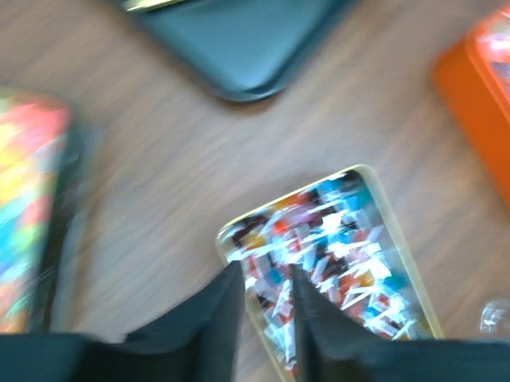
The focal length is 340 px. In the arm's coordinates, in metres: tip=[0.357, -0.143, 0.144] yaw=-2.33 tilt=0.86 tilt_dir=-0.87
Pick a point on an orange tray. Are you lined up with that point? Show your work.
Orange tray: pixel (489, 148)
Where the gripper would land if it went straight down: (251, 244)
Error right in the picture ~ 0.212 m
Error up in the picture ~ 0.084 m
Picture right, in the arm's axes = (cos(yaw), sin(yaw)) = (cos(-2.33), sin(-2.33)) = (-0.688, -0.725)
Picture up, in the arm's axes = (-sin(yaw), cos(yaw)) = (0.725, -0.688)
Move = error right * picture right + error up * picture up = 0.212 * (-0.688, -0.725) + 0.084 * (0.725, -0.688) = (-0.085, -0.211) m
New position = tip + move = (0.357, -0.143) + (-0.085, -0.211) = (0.272, -0.354) m
Length of the move = sqrt((-0.085)**2 + (-0.211)**2) = 0.227 m
Lined up (within 0.02 m)? 0.227 >= 0.02, so no
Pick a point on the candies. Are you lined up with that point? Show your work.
Candies: pixel (341, 253)
Where the gripper would land if it went straight down: (251, 244)
Error right in the picture ~ 0.071 m
Error up in the picture ~ -0.007 m
Picture right, in the arm's axes = (cos(yaw), sin(yaw)) = (cos(-2.33), sin(-2.33)) = (-0.688, -0.725)
Picture up, in the arm's axes = (-sin(yaw), cos(yaw)) = (0.725, -0.688)
Move = error right * picture right + error up * picture up = 0.071 * (-0.688, -0.725) + (-0.007) * (0.725, -0.688) = (-0.054, -0.047) m
New position = tip + move = (0.357, -0.143) + (-0.054, -0.047) = (0.303, -0.190) m
Length of the move = sqrt((-0.054)**2 + (-0.047)**2) = 0.072 m
Lined up (within 0.02 m)? 0.072 >= 0.02, so no
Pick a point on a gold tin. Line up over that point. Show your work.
Gold tin: pixel (358, 170)
Where the gripper would land if it went straight down: (251, 244)
Error right in the picture ~ 0.086 m
Error up in the picture ~ 0.061 m
Picture right, in the arm's axes = (cos(yaw), sin(yaw)) = (cos(-2.33), sin(-2.33)) = (-0.688, -0.725)
Picture up, in the arm's axes = (-sin(yaw), cos(yaw)) = (0.725, -0.688)
Move = error right * picture right + error up * picture up = 0.086 * (-0.688, -0.725) + 0.061 * (0.725, -0.688) = (-0.015, -0.104) m
New position = tip + move = (0.357, -0.143) + (-0.015, -0.104) = (0.342, -0.247) m
Length of the move = sqrt((-0.015)**2 + (-0.104)**2) = 0.105 m
Already lined up (within 0.02 m)? 0.105 >= 0.02, so no
